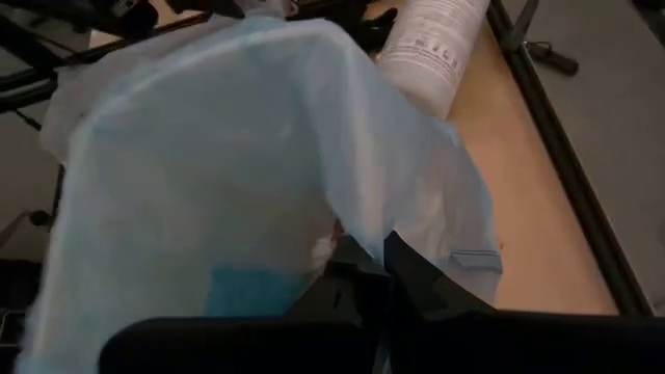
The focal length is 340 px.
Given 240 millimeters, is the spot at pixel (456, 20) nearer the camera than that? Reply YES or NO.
NO.
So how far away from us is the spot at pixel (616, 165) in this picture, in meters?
Maybe 1.11 meters.
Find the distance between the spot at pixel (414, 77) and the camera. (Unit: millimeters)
Approximately 379 millimeters.
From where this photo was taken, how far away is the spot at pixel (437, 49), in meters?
The camera is 0.39 meters from the spot at pixel (437, 49).
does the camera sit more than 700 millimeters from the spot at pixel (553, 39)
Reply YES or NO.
YES.
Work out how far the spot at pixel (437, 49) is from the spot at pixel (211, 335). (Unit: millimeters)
I'd say 412 millimeters.
